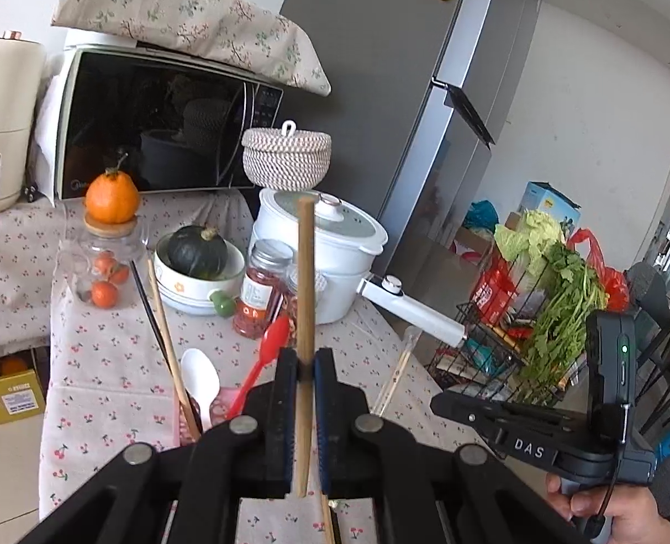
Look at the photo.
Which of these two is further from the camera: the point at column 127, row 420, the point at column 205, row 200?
The point at column 205, row 200

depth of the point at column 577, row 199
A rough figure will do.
2.3 m

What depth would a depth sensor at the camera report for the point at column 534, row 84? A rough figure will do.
2.2 m

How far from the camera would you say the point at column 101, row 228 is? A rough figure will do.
0.4 m

